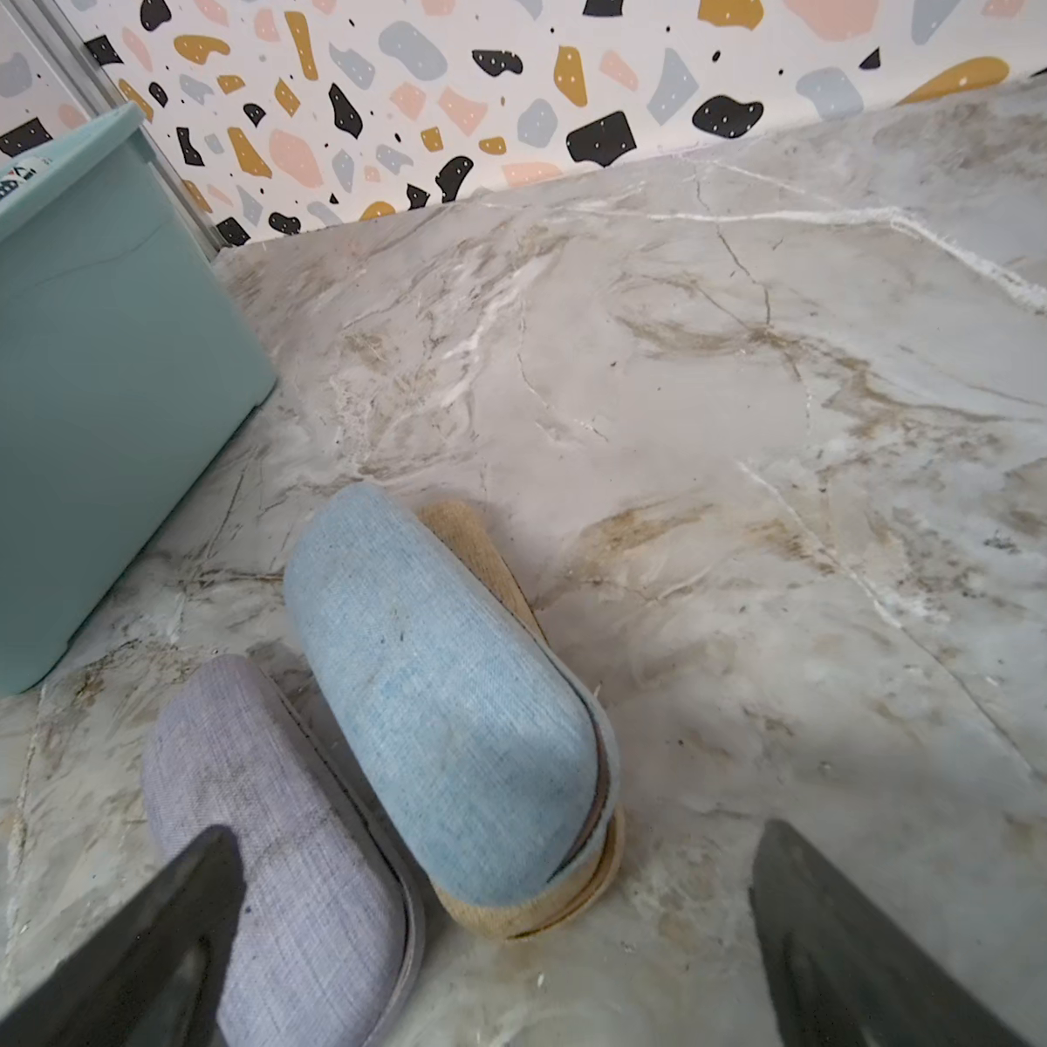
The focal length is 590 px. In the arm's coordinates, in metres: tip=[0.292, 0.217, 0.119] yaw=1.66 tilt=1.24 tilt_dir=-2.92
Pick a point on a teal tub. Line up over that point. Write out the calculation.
Teal tub: at (30, 394)
Where the gripper would land: (635, 964)
Gap right in the picture ≈ -0.262 m
Gap up in the picture ≈ 0.228 m
Picture right, in the arm's axes = (cos(yaw), sin(yaw)) = (cos(1.66), sin(1.66)) = (-0.089, 0.996)
Picture up, in the arm's axes = (-sin(yaw), cos(yaw)) = (-0.996, -0.089)
Move = gap right × picture right + gap up × picture up = -0.262 × (-0.089, 0.996) + 0.228 × (-0.996, -0.089) = (-0.204, -0.281) m
New position = tip + move = (0.292, 0.217) + (-0.204, -0.281) = (0.088, -0.064) m
Length of the move = √((-0.204)² + (-0.281)²) = 0.347 m
Already lined up (within 0.02 m)? 0.347 ≥ 0.02, so no
